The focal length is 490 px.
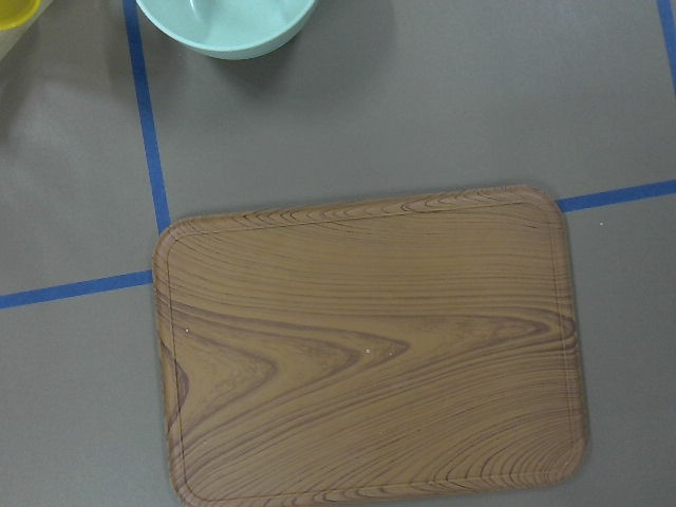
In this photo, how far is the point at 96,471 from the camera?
0.36 m

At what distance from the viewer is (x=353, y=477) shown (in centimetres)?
34.8

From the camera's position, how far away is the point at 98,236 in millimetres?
369

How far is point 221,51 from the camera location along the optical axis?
1.044 ft

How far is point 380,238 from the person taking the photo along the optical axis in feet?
1.17

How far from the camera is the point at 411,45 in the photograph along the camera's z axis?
0.37 m

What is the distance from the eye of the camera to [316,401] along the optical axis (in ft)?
1.15

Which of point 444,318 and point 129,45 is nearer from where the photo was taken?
point 444,318

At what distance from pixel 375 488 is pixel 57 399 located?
0.795ft

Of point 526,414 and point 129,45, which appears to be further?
point 129,45

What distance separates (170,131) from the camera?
1.223 ft

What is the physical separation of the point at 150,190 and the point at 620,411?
0.39 meters

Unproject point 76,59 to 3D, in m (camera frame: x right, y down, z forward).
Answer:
(-0.201, -0.151, 0.376)

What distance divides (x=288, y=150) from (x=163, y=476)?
259mm

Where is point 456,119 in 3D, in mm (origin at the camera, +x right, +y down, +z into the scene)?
(89, -103, 370)

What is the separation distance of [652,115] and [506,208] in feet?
0.45

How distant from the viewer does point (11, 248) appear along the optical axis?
1.214 feet

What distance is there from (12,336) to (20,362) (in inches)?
0.82

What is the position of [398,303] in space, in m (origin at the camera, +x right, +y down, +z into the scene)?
(0.043, 0.034, 0.353)

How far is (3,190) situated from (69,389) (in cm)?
15.9
